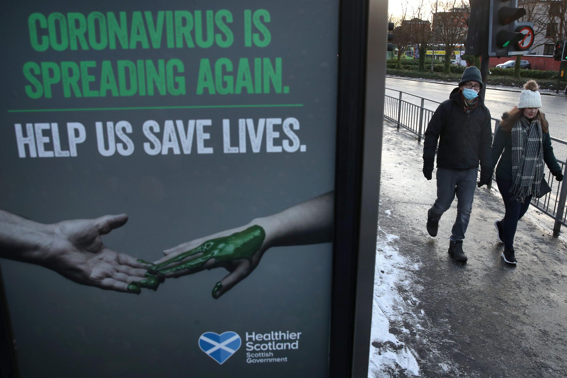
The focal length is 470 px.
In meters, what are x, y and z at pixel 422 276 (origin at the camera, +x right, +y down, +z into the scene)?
(1.42, 0.90, 4.82)

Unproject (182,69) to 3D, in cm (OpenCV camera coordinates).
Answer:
(-36, -42, 164)

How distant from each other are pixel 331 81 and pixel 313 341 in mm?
1061

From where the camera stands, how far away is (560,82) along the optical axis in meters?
29.3

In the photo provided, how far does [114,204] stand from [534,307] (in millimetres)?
4056

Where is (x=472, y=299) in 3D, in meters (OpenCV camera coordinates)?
(1.78, 1.04, 4.45)

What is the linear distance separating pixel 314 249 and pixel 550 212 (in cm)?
601

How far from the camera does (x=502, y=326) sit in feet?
13.2

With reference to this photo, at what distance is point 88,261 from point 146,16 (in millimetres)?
944

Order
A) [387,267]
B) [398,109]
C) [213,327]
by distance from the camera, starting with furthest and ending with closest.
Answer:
[398,109]
[387,267]
[213,327]

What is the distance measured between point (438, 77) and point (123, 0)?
40.6 m

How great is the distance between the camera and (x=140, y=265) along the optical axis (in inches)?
71.7

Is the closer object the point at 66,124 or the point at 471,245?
the point at 66,124

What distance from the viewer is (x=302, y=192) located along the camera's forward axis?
1.77 meters

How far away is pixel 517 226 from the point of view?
6481mm

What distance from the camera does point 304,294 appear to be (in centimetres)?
190

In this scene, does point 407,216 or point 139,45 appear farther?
point 407,216

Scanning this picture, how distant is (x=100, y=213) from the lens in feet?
5.79

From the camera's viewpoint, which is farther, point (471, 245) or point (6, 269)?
point (471, 245)

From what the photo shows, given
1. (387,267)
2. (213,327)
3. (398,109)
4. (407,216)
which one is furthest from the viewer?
(398,109)

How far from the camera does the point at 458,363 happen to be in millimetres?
3527

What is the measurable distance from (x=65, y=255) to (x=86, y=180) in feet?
1.04

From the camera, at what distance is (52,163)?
1700 mm
